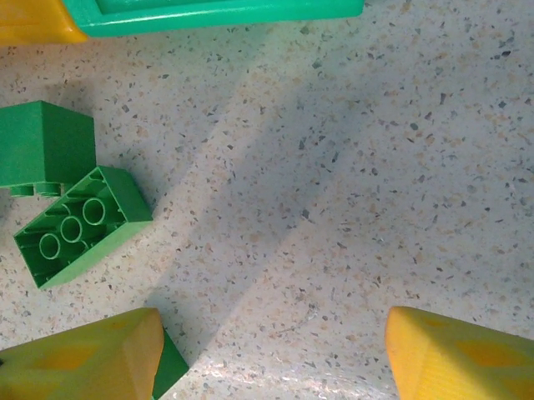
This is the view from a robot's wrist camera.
1. How wide must the gripper open to fit around the green lego @ (103, 210)?
A. 3.5 cm B. 2.2 cm
A
2. Okay, and how long is the green lego @ (103, 210)?
A. 6.7 cm B. 2.0 cm C. 1.1 cm D. 3.7 cm
A
3. At what distance from the camera does the yellow bin appear?
A. 14.4 cm B. 73.3 cm C. 24.8 cm D. 42.6 cm
A
4. how far is it the yellow bin @ (28, 21) to the green lego @ (103, 210)
A. 16.4 cm B. 9.0 cm
B
